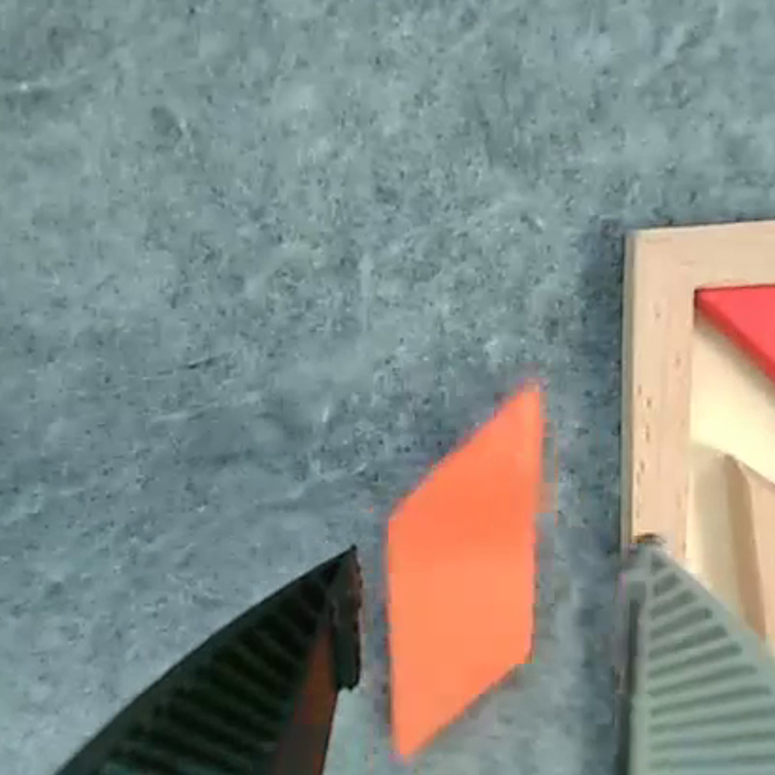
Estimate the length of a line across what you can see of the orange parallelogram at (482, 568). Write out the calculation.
Actual size: about 2.7 cm
Opposite edges: (387, 568), (538, 568)
Size in pixels = 538 - 387 = 151 px
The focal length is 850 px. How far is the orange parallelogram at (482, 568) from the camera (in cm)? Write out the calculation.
Depth = focal length * actual size / size in pixels = 850 * 2.7 / 151 = 15.2 cm
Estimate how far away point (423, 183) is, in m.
0.14
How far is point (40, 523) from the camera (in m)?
0.16
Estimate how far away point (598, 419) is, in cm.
14.9
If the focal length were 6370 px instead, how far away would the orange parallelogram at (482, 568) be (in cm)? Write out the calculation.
Depth = focal length * actual size / size in pixels = 6370 * 2.7 / 151 = 113.9 cm
